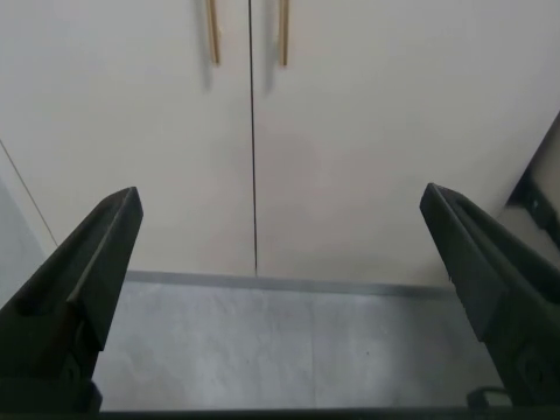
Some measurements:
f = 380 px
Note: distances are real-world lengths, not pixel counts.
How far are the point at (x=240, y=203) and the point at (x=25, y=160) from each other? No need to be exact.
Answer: Looks like 374 millimeters.
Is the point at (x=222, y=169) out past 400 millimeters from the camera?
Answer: yes
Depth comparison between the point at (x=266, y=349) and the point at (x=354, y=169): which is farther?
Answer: The farther one is the point at (x=266, y=349).
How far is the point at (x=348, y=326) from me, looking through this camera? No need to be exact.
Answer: I'd say 882 millimeters.
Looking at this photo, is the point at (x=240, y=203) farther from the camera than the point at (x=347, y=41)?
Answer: yes
